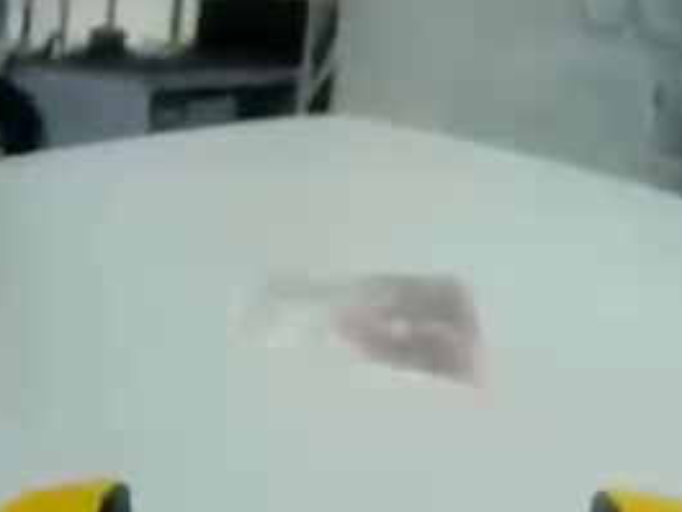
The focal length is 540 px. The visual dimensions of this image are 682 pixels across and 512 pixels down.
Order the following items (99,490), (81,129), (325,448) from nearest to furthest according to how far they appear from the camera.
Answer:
(99,490) → (325,448) → (81,129)

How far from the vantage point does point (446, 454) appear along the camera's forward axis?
8.49 inches

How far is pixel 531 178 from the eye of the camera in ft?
2.476

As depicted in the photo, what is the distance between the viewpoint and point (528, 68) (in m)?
2.456

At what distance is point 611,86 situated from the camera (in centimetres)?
228.4

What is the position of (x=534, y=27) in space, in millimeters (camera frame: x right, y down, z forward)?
(946, -1120, 2383)

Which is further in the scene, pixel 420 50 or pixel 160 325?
pixel 420 50

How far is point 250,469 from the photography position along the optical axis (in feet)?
0.642

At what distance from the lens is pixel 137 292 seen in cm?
31.6

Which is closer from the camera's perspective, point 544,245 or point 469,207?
point 544,245

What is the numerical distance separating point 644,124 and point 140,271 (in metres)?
2.552

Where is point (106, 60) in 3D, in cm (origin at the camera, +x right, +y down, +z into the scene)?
(-110.4, -91.6, 227.7)

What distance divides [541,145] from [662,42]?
817 millimetres

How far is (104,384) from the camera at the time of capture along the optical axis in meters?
0.229

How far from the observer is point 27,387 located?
215mm

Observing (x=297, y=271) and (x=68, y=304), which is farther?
(x=297, y=271)

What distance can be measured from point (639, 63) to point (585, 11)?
0.360 metres

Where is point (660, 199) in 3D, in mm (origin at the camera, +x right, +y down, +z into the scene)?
(521, -90, 778)

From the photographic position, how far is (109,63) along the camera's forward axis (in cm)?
222.3

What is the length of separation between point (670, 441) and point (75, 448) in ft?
0.896

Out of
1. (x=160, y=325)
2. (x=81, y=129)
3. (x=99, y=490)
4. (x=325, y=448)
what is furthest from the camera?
(x=81, y=129)

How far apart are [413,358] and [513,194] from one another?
0.440 metres

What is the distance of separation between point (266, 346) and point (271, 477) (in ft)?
0.311
